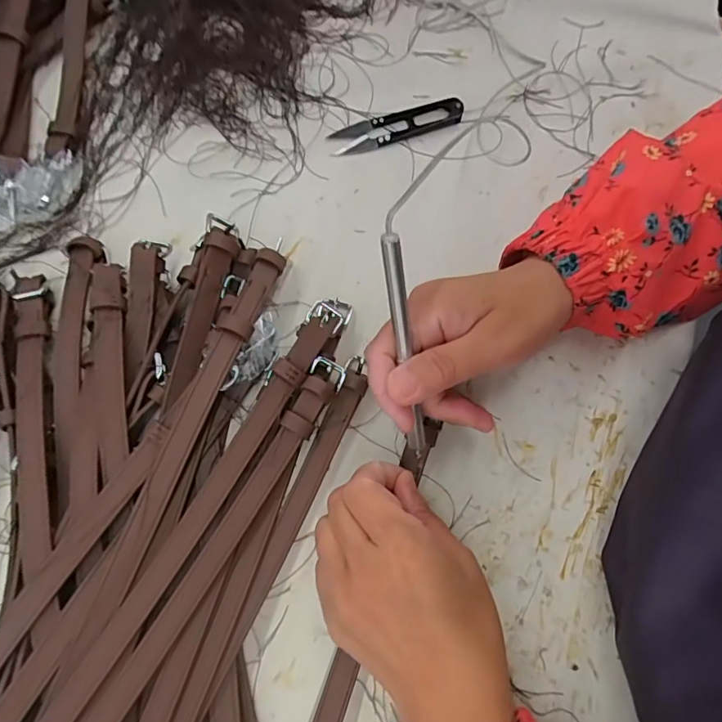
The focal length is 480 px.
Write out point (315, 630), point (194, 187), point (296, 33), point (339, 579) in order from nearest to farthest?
1. point (339, 579)
2. point (315, 630)
3. point (194, 187)
4. point (296, 33)

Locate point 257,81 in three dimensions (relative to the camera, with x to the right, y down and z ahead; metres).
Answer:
(-0.078, -0.213, 0.391)

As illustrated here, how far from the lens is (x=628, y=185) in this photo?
0.844ft

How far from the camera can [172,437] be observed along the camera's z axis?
0.915ft

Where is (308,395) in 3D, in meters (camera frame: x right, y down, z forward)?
(-0.031, 0.022, 0.295)

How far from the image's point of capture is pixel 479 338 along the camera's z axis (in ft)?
0.781

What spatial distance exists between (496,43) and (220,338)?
1.046 ft

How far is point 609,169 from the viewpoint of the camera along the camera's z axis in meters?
0.275

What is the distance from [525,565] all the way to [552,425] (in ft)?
0.290

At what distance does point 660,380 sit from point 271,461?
0.254 meters

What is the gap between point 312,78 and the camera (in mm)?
390

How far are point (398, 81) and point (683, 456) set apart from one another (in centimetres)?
33.5

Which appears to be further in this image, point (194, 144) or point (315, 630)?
point (194, 144)

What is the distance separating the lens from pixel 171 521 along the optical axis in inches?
10.85

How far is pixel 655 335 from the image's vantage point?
311mm

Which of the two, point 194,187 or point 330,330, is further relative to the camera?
point 194,187

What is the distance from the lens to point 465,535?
0.282 m

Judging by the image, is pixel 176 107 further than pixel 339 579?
Yes

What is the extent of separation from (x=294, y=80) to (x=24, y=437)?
315 mm

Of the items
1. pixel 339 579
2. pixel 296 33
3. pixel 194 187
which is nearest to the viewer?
pixel 339 579

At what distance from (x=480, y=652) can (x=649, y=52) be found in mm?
445

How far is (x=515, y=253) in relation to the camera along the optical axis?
0.291 metres

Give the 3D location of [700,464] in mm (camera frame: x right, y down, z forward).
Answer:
(167, 51, 223)
